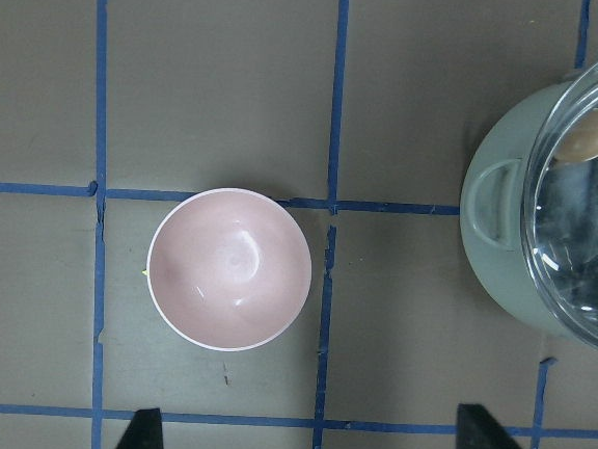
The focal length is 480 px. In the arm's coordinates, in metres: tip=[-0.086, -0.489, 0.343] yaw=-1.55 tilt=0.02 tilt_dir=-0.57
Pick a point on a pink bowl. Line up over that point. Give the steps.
Pink bowl: at (229, 265)
Where the gripper would land: (278, 273)
Offset right in the image: about -0.049 m
Offset up in the image: about 0.007 m
Image right, in the arm's axes = (cos(yaw), sin(yaw)) = (cos(-1.55), sin(-1.55)) = (0.021, -1.000)
Image up, in the arm's axes = (-sin(yaw), cos(yaw)) = (1.000, 0.021)
Move = offset right * image right + offset up * image up = -0.049 * (0.021, -1.000) + 0.007 * (1.000, 0.021) = (0.006, 0.049) m
Target = tip + move = (-0.086, -0.489) + (0.006, 0.049) = (-0.080, -0.440) m
Length of the move = sqrt(0.006^2 + 0.049^2) = 0.049 m
Lined up before the move (within 0.02 m)? 0.049 >= 0.02, so no
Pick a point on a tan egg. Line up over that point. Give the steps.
Tan egg: at (578, 147)
Where the gripper would land: (278, 273)
Offset right in the image: about 0.267 m
Offset up in the image: about 0.118 m
Image right, in the arm's axes = (cos(yaw), sin(yaw)) = (cos(-1.55), sin(-1.55)) = (0.021, -1.000)
Image up, in the arm's axes = (-sin(yaw), cos(yaw)) = (1.000, 0.021)
Move = offset right * image right + offset up * image up = 0.267 * (0.021, -1.000) + 0.118 * (1.000, 0.021) = (0.124, -0.265) m
Target = tip + move = (-0.086, -0.489) + (0.124, -0.265) = (0.038, -0.754) m
Length of the move = sqrt(0.124^2 + (-0.265)^2) = 0.293 m
Lined up before the move (within 0.02 m)? 0.293 >= 0.02, so no
